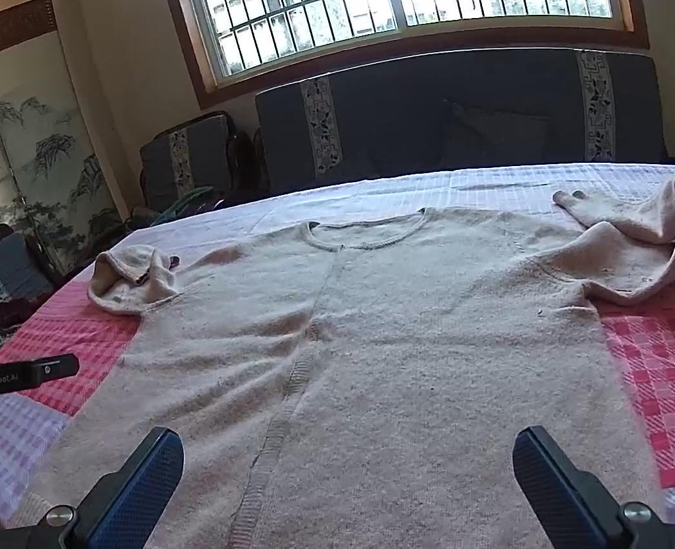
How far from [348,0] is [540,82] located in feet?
3.199

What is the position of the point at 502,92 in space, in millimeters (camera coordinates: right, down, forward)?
(529, -611, 1138)

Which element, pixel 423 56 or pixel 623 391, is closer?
pixel 623 391

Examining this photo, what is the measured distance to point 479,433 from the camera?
0.661 feet

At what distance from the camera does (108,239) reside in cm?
173.3

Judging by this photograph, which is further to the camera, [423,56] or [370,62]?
[370,62]

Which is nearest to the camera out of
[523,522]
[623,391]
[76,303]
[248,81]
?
[523,522]

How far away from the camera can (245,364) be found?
0.306 m

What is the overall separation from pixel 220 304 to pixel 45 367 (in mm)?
196

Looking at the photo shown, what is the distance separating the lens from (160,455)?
0.297 feet

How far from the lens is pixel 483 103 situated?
117.4 cm

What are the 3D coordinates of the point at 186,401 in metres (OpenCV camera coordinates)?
(-0.118, 0.096, 0.284)

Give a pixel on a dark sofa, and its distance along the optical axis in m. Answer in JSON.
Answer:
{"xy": [453, 116], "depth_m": 1.214}

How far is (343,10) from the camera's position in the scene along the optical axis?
155.7 centimetres

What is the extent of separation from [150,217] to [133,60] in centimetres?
90.2

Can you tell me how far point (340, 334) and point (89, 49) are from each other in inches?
94.29

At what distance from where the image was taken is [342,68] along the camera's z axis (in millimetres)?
1472

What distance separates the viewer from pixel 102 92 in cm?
182.4
